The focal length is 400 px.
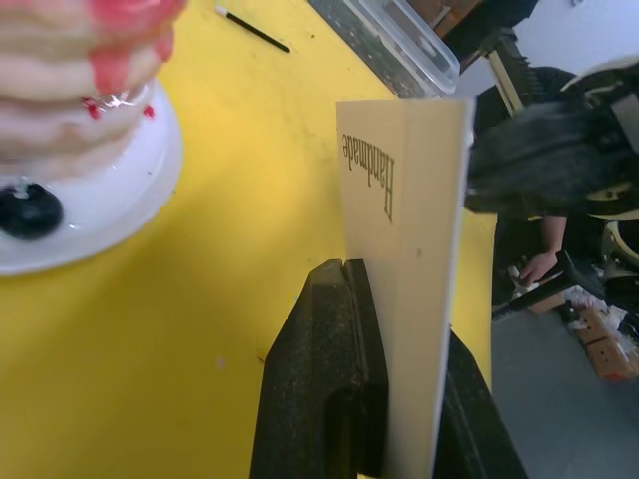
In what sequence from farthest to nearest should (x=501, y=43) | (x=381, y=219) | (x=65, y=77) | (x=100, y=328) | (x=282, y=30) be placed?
(x=282, y=30)
(x=501, y=43)
(x=100, y=328)
(x=65, y=77)
(x=381, y=219)

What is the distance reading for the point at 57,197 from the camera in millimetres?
105

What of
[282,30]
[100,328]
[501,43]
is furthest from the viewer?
[282,30]

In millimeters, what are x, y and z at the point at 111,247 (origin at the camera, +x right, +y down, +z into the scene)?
(-64, 2, 120)

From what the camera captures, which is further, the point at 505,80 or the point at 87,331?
the point at 505,80

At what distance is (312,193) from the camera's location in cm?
20.2

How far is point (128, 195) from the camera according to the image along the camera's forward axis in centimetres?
12.3

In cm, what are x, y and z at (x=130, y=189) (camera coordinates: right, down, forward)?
(-5.9, -1.6, 12.4)

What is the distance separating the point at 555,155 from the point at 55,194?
0.457 ft

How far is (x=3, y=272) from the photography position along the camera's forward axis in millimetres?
90

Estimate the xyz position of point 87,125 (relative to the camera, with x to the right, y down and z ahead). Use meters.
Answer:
(-0.060, -0.029, 0.101)

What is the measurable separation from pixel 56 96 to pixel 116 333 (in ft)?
0.201

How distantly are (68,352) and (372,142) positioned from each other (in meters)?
0.090

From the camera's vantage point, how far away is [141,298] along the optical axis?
0.386ft

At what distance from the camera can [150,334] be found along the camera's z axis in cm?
11.3

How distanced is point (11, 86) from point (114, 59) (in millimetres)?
22

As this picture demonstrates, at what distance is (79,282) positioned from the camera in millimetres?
109

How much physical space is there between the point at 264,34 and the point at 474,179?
0.214 m

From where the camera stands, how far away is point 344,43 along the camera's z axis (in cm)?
37.5

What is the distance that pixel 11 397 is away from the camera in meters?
0.087

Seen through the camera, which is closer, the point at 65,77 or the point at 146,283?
the point at 65,77

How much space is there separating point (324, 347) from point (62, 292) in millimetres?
82

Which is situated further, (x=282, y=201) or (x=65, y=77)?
(x=282, y=201)
